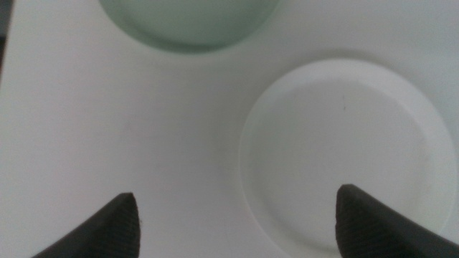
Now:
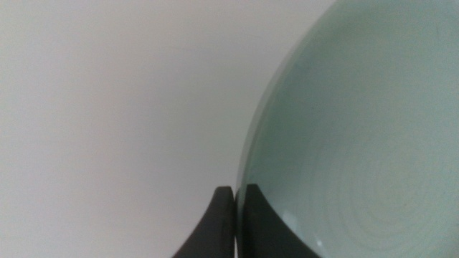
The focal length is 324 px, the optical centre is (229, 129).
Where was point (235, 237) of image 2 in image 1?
on the gripper
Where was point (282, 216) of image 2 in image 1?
on the gripper
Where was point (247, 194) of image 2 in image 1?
on the gripper
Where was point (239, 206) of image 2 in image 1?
on the gripper
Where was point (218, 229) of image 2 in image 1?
on the gripper
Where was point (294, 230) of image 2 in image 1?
on the gripper
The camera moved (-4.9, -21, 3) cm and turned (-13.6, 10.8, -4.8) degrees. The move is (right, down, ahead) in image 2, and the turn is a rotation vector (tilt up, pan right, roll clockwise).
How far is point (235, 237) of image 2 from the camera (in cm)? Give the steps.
Match in image 1: it moves with the camera, so can't triangulate
Estimated depth: about 10.6 cm
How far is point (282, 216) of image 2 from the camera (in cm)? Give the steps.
Match in image 1: it moves with the camera, so can't triangulate
Estimated depth: about 9.3 cm
